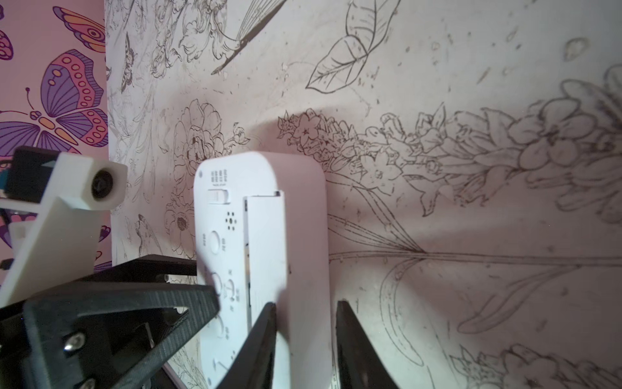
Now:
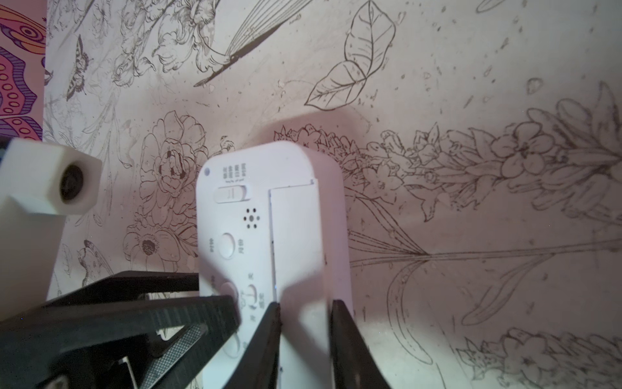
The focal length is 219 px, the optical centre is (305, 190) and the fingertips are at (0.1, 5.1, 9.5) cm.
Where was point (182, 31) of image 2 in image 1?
[201, 20]
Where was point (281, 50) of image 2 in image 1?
[284, 29]
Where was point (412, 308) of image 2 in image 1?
[405, 306]
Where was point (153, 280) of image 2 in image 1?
[168, 264]
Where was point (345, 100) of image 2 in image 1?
[345, 81]
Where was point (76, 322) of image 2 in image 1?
[91, 295]
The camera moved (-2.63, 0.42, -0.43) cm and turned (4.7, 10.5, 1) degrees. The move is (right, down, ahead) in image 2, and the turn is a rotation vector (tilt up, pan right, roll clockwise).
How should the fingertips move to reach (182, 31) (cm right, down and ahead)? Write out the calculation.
Match in image 1: (201, 20)
Lens distortion: small
Without the rotation = (201, 20) rotated by (-4.7, -10.5, -1) degrees = (152, 33)
Disparity in x = 152 - 182 = -30 px
Pixels from centre = 152 - 305 = -153 px
Depth = (focal length * move right - pixels from centre * move ahead) / disparity = (219 * (-2.63) - (-153) * (-0.43)) / (-30) = (-575.97 - 65.79) / (-30) = -641.76 / (-30) = 21.4 cm
Right of the camera ~ -12.0 cm
Down from the camera ~ -14.5 cm
From the fingertips = (right, down, depth) - fingertips = (-12.0, -14.5, 21.4) - (0.1, 5.1, 9.5) = (-12.1, -19.6, 11.9) cm
Is that point where the fingertips would close? no
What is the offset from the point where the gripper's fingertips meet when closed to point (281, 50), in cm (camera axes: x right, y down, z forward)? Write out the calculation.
Match in image 1: (284, 29)
Lens distortion: small
Without the rotation = (284, 29) rotated by (-4.7, -10.5, -1) degrees = (242, 51)
Disparity in x = 242 - 281 = -39 px
Pixels from centre = 242 - 305 = -63 px
Depth = (focal length * move right - pixels from centre * move ahead) / disparity = (219 * (-2.63) - (-63) * (-0.43)) / (-39) = (-575.97 - 27.09) / (-39) = -603.06 / (-39) = 15.5 cm
Right of the camera ~ -1.7 cm
Down from the camera ~ -9.3 cm
From the fingertips = (right, down, depth) - fingertips = (-1.7, -9.3, 15.5) - (0.1, 5.1, 9.5) = (-1.8, -14.4, 6.0) cm
Is that point where the fingertips would close? no
